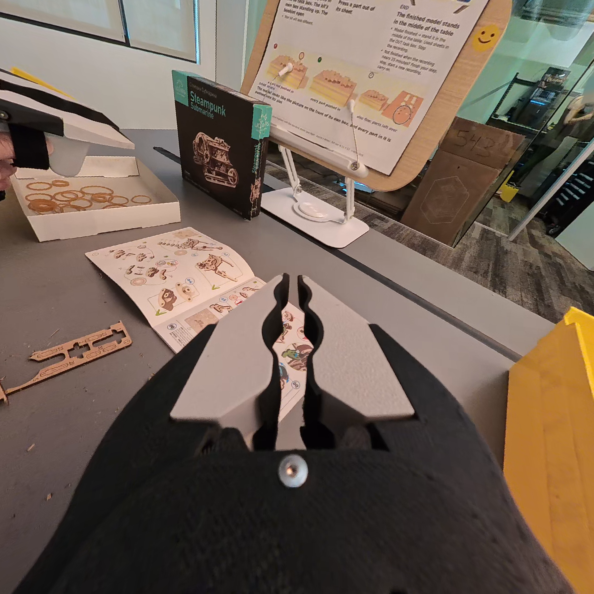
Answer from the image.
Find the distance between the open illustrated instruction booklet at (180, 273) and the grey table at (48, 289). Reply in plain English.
Going straight from the open illustrated instruction booklet at (180, 273) to the grey table at (48, 289) covers 4.9 in.
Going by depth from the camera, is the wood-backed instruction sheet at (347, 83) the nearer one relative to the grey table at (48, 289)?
no
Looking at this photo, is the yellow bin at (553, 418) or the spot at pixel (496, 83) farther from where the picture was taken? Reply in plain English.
Of the yellow bin at (553, 418) and the spot at pixel (496, 83), the one farther from the camera is the spot at pixel (496, 83).
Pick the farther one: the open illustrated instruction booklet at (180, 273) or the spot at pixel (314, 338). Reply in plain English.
Comparing the open illustrated instruction booklet at (180, 273) with the spot at pixel (314, 338), the object at greater depth is the open illustrated instruction booklet at (180, 273).
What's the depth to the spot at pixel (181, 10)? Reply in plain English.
In this image, the depth of the spot at pixel (181, 10) is roughly 93.7 in.
